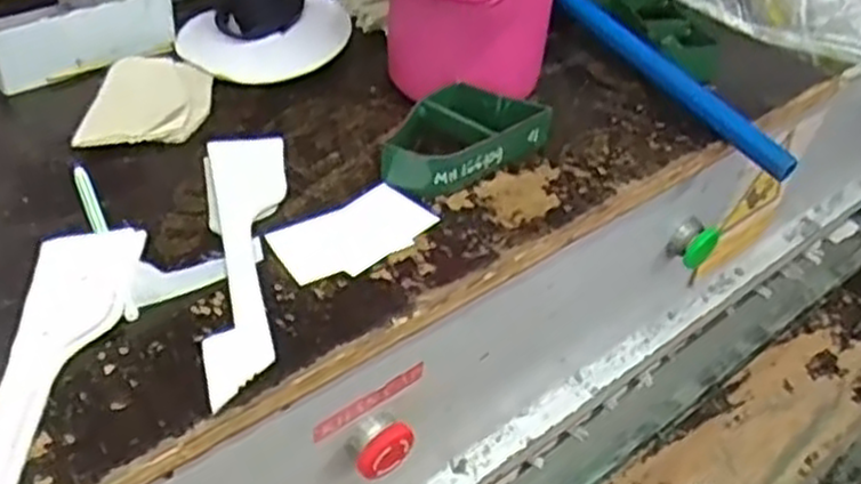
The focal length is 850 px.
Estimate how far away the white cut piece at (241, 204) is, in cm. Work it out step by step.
Opposite edges: (230, 139), (223, 407)
Physical span: about 15.4 cm
Span in pixels = sqrt((230 - 223)^2 + (407 - 139)^2) = 268 px
Depth = focal length * physical span / span in pixels = 850 * 15.4 / 268 = 48.8 cm
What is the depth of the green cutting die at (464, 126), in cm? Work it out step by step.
Opposite edges: (387, 183), (548, 105)
Physical span: about 12.0 cm
Span in pixels = sqrt((548 - 387)^2 + (183 - 105)^2) = 179 px
Depth = focal length * physical span / span in pixels = 850 * 12.0 / 179 = 57.0 cm
